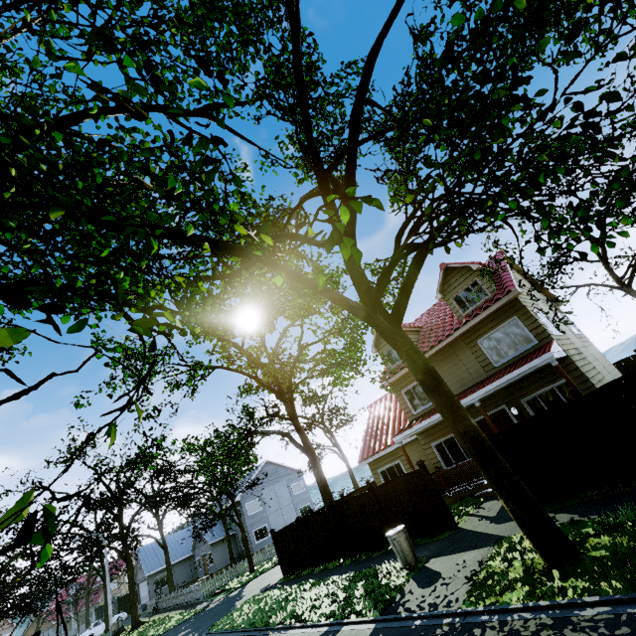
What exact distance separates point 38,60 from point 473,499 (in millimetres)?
16278

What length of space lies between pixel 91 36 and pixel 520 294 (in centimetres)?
1529

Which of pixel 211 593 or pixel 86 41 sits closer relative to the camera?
pixel 86 41

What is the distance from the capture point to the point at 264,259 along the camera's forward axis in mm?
6188

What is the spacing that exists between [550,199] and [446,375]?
12.6 meters

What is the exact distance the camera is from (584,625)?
4223mm

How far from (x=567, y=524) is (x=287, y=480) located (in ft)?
139

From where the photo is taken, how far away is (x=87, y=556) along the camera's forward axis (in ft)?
82.2

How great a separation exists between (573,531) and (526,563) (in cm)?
121

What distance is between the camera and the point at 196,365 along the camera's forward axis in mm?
15070

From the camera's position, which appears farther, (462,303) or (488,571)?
(462,303)

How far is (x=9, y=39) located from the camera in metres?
8.73

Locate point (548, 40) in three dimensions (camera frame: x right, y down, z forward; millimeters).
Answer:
(2377, -2869, 3285)

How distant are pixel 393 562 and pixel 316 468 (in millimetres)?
10228

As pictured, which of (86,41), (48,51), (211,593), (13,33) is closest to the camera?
(86,41)

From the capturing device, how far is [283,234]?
33.7ft

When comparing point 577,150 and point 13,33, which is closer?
point 577,150

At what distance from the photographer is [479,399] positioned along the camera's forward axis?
13484 mm

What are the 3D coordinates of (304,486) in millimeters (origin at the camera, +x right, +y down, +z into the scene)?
(-1889, 23720, 44781)

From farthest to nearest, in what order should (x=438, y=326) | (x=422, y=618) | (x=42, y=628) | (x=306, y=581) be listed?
(x=42, y=628), (x=438, y=326), (x=306, y=581), (x=422, y=618)

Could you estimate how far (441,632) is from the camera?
18.4 ft

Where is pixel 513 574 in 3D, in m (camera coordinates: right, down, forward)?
(3.78, 4.97, 6.15)

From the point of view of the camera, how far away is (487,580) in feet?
21.2
